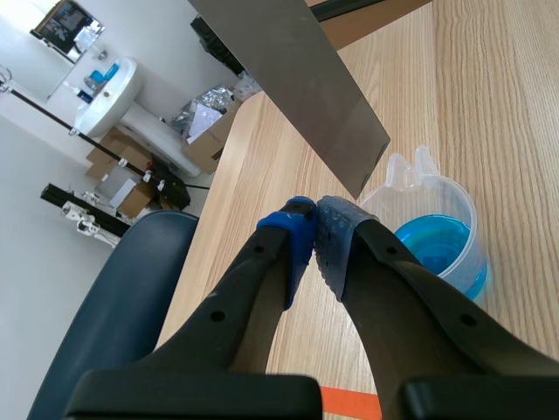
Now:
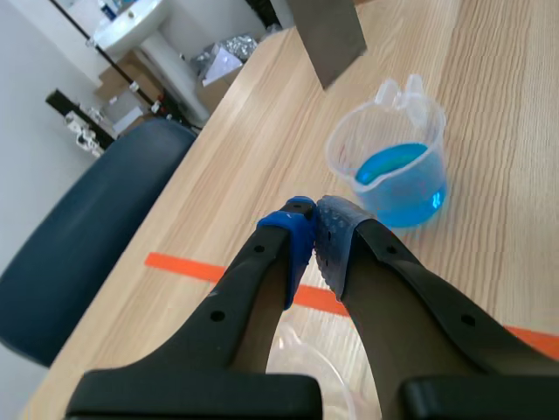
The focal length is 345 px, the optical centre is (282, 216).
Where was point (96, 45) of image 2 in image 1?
[79, 133]
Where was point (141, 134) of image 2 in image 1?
[142, 232]
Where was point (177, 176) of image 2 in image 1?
[188, 268]
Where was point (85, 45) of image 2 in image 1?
[68, 135]
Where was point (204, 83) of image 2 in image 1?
[189, 141]
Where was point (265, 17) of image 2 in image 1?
[234, 67]
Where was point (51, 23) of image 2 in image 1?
[34, 119]
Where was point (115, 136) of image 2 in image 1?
[114, 213]
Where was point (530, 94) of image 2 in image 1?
[542, 131]
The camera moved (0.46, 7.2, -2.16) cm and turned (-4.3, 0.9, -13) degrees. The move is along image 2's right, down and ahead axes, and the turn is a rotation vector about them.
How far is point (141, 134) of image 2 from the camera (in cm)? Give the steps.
In image 1: (142, 232)
Lens distortion: small
Without the rotation = (142, 232) rotated by (4.3, -0.9, 13) degrees = (138, 174)
Shift in y = 174 − 134 = 40 px
Pixels from centre = 174 − 216 = -42 px
Depth = (focal length × move down − pixels from centre × move ahead) / shift = (345 × 7.2 − (-42) × (-2.16)) / 40 = (2484 − 90.72) / 40 = 2393.28 / 40 = 59.8 cm
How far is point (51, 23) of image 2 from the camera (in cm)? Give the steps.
In image 1: (34, 119)
Lens distortion: small
Without the rotation = (34, 119) rotated by (4.3, -0.9, 13) degrees = (50, 32)
Shift in y = 32 − 23 = 9 px, too small to triangulate
Depth by eye ≈ 197.4 cm
